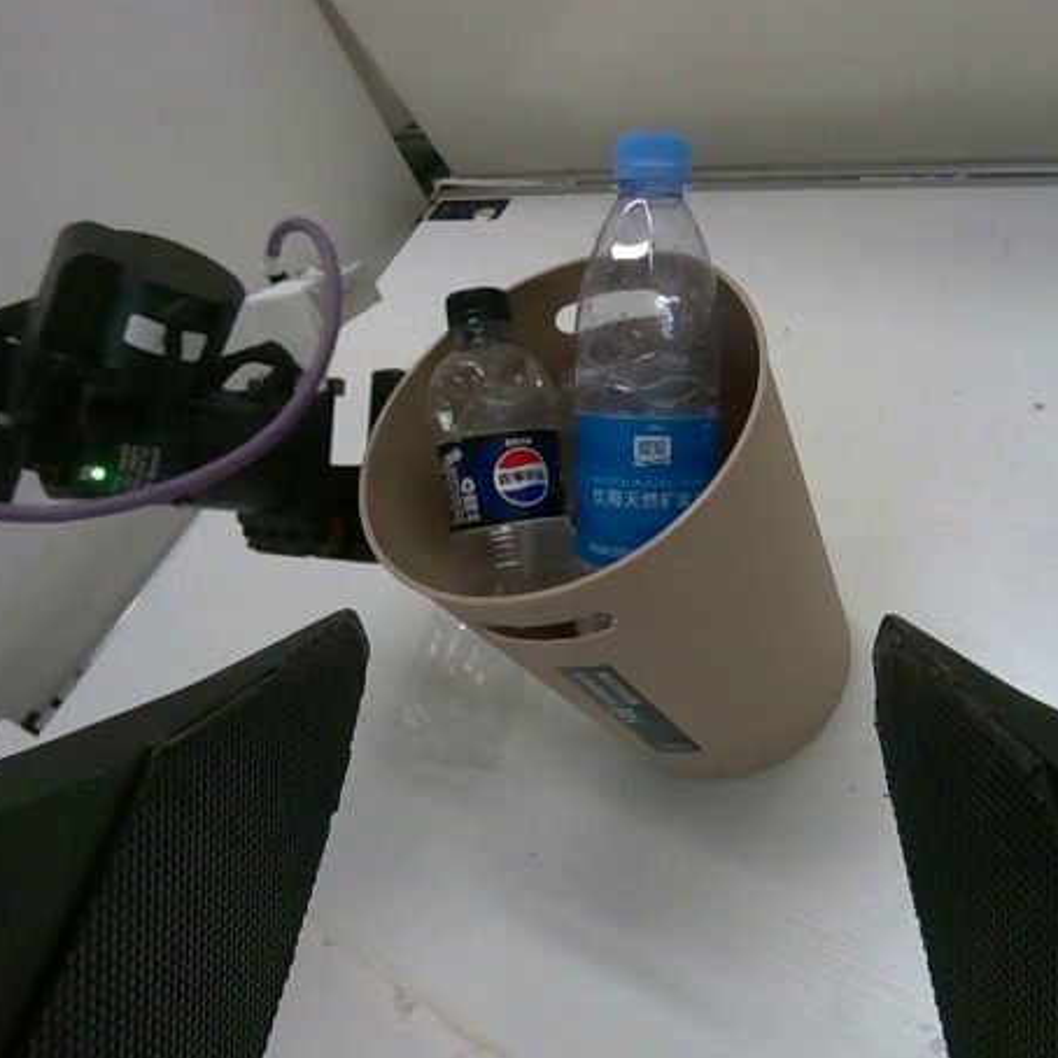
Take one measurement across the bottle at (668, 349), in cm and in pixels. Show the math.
Real span ≈ 5.9 cm
Opposite edges: (579, 349), (718, 349)
Span in pixels = 718 − 579 = 139 px
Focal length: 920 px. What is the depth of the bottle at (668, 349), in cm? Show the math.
Depth = focal length × real span / span in pixels = 920 × 5.9 / 139 = 39.1 cm
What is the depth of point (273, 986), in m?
0.116
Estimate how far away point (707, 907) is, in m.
0.494
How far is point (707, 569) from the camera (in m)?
0.359
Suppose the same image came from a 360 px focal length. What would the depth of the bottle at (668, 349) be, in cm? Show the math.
Depth = focal length × real span / span in pixels = 360 × 5.9 / 139 = 15.3 cm
